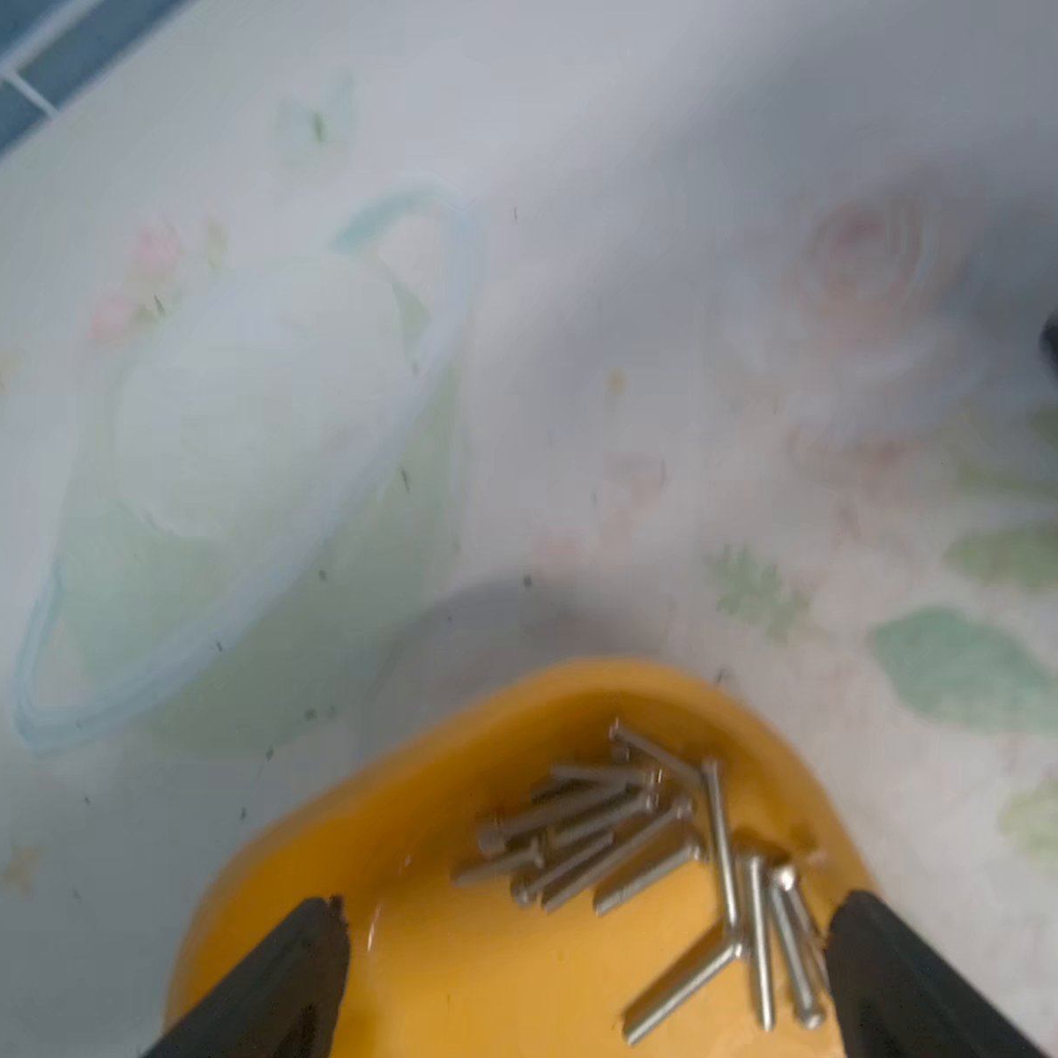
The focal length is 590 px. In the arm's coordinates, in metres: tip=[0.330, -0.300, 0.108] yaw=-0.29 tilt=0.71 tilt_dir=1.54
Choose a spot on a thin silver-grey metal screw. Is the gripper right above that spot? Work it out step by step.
Thin silver-grey metal screw: at (612, 894)
Going straight down, the gripper lands at: (648, 808)
Error right in the picture ~ -0.012 m
Error up in the picture ~ -0.023 m
Picture right, in the arm's axes = (cos(yaw), sin(yaw)) = (cos(-0.29), sin(-0.29)) = (0.958, -0.286)
Picture up, in the arm's axes = (-sin(yaw), cos(yaw)) = (0.286, 0.958)
Move = error right * picture right + error up * picture up = -0.012 * (0.958, -0.286) + (-0.023) * (0.286, 0.958) = (-0.018, -0.019) m
New position = tip + move = (0.330, -0.300) + (-0.018, -0.019) = (0.312, -0.319) m
Length of the move = sqrt((-0.018)**2 + (-0.019)**2) = 0.026 m
Lined up (within 0.02 m)? 0.026 >= 0.02, so no
